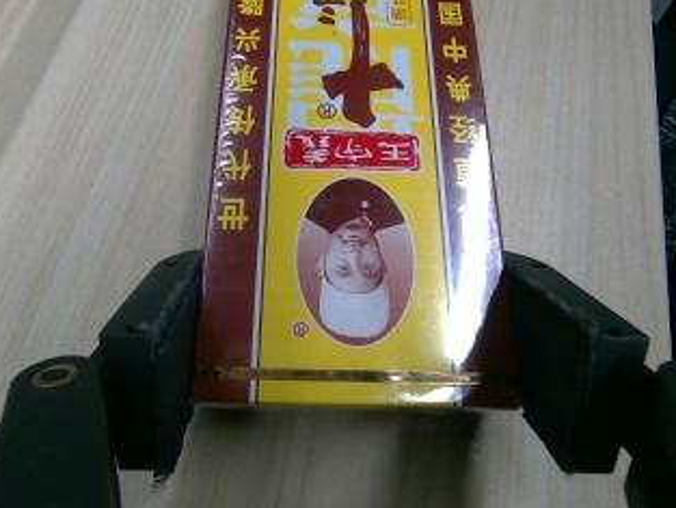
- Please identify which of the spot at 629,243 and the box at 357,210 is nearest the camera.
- the box at 357,210
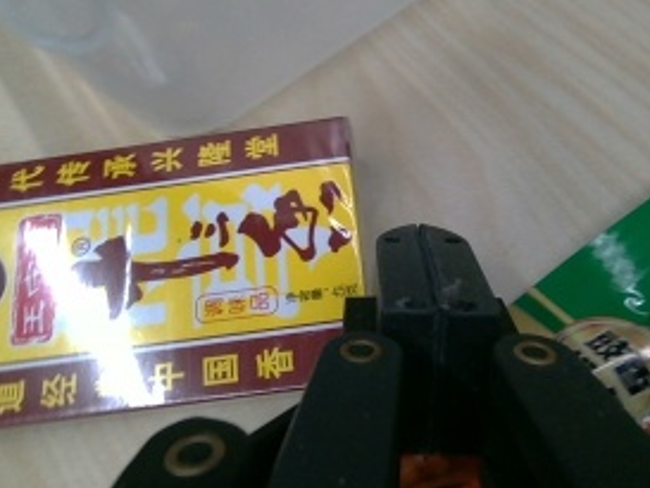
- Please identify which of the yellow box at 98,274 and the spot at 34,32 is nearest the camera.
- the yellow box at 98,274
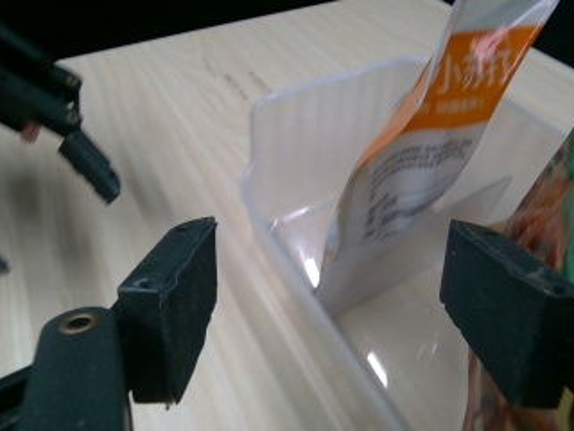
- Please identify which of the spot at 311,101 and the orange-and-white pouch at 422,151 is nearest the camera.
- the orange-and-white pouch at 422,151
